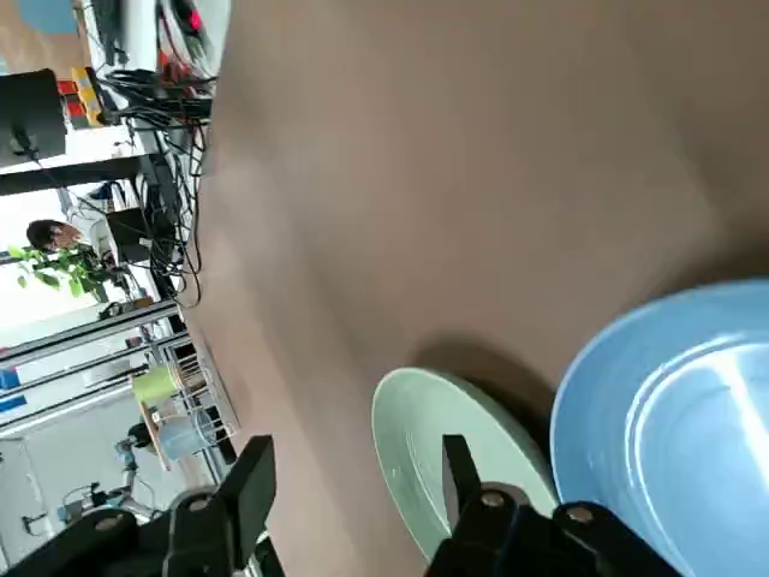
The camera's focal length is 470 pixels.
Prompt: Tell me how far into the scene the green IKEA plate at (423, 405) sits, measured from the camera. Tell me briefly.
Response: It's 34.8cm away.

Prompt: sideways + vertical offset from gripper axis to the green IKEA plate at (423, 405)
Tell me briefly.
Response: The gripper should go 3.6cm to the right and 5.4cm down.

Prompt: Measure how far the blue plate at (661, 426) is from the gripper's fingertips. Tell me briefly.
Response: It's 13.5cm.

